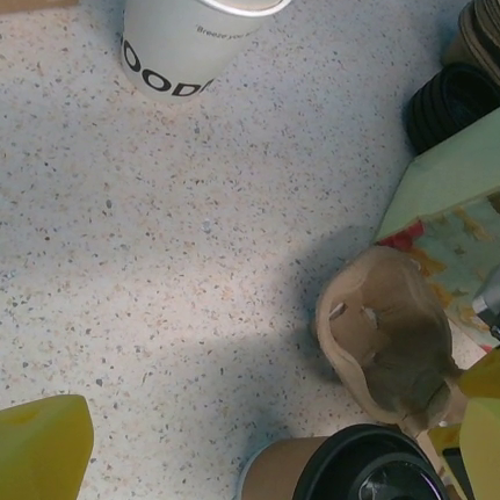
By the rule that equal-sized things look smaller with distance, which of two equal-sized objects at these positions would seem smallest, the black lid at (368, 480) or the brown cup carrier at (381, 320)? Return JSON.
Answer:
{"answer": "the brown cup carrier"}
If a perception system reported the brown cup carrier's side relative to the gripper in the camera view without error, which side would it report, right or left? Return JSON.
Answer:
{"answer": "right"}
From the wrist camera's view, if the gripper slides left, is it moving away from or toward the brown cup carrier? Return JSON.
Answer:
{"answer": "away from"}
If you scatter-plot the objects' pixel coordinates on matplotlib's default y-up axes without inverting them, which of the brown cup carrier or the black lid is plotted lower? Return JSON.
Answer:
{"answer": "the brown cup carrier"}
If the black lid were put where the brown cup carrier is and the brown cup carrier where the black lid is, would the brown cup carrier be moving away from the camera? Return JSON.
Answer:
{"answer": "no"}
